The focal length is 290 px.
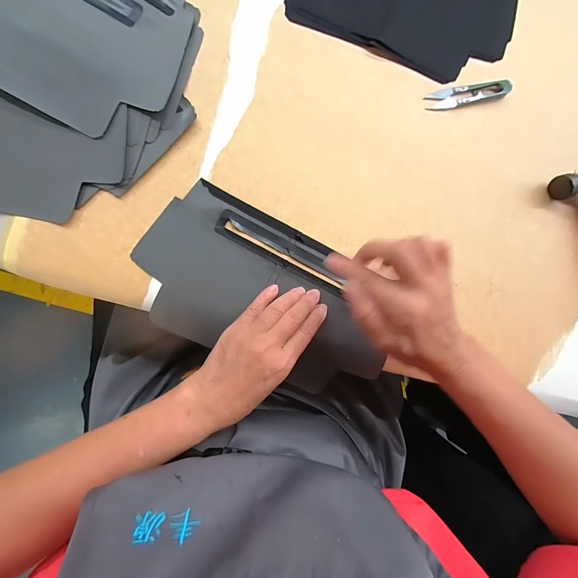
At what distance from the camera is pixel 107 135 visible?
12.03 inches

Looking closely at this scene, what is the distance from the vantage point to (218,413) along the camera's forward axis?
0.267 metres

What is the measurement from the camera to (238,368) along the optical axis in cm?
27.0

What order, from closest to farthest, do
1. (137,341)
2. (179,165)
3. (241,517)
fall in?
1. (241,517)
2. (179,165)
3. (137,341)

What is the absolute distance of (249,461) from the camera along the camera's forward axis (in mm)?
240

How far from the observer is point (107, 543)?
0.164m

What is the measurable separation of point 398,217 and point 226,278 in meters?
0.212

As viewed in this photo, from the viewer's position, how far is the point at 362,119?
33.9 cm

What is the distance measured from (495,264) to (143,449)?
414 mm

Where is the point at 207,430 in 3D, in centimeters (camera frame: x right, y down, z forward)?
(-7.4, 12.8, 26.7)

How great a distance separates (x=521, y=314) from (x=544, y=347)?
5.2cm

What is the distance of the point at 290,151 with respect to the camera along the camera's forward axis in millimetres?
330

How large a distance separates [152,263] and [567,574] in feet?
1.428

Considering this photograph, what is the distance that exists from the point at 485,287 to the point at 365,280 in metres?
0.200

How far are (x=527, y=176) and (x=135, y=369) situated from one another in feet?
1.840

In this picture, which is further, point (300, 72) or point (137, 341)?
point (137, 341)

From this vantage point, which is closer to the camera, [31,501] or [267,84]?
[31,501]

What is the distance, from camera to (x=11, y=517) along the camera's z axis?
0.678 feet

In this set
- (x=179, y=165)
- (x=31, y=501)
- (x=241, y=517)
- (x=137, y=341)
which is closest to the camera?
(x=241, y=517)

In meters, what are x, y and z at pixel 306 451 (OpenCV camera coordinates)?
(0.018, 0.164, 0.298)

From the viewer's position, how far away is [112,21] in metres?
0.298

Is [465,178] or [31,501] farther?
[465,178]

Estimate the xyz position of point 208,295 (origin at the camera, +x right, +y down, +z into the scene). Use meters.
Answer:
(-0.090, 0.007, 0.327)
